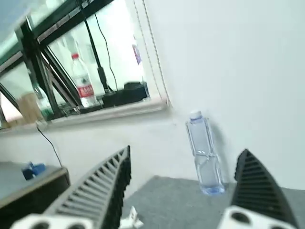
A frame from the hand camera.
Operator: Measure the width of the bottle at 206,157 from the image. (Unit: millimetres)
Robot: 56
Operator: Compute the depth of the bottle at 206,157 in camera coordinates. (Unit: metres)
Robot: 0.55
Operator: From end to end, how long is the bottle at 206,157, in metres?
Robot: 0.22
